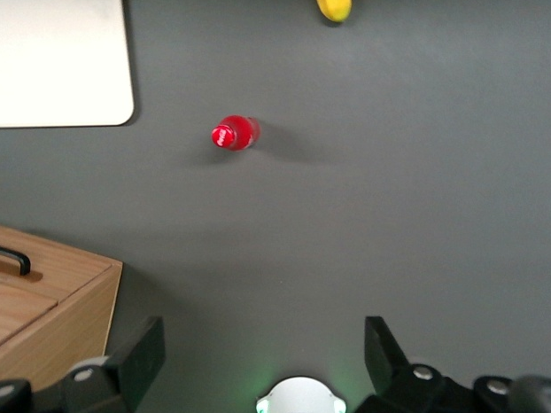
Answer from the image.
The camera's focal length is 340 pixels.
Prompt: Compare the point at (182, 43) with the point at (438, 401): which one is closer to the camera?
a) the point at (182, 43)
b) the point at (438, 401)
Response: b

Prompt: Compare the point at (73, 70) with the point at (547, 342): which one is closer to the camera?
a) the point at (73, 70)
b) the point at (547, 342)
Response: a

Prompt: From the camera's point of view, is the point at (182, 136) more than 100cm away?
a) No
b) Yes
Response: a

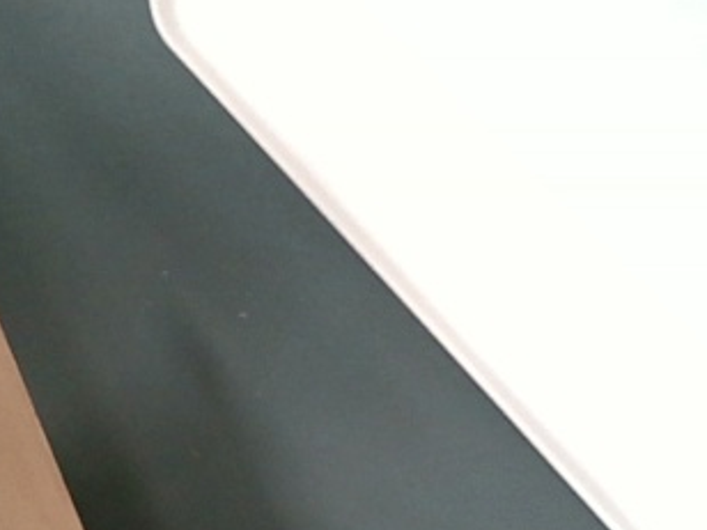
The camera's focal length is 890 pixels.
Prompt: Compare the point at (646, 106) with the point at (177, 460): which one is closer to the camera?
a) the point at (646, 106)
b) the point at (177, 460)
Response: a

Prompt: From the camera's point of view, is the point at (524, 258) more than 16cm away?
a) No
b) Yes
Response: b

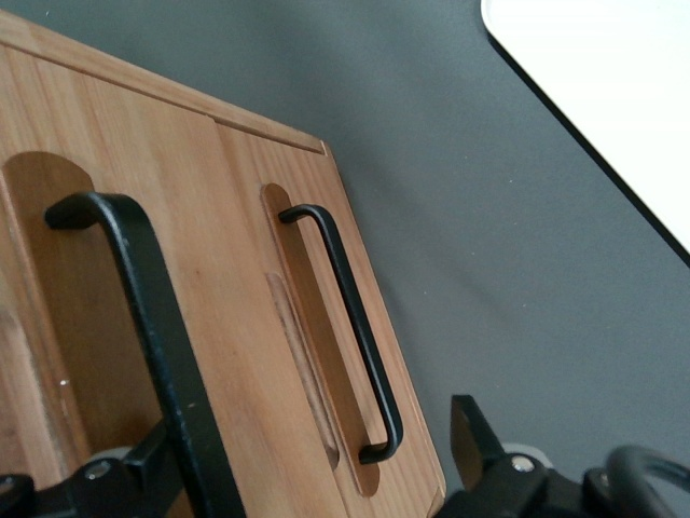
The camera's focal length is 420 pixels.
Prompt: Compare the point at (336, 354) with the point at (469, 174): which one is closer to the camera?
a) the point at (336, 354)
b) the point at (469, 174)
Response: a

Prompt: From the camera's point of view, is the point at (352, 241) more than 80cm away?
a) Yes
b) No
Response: b

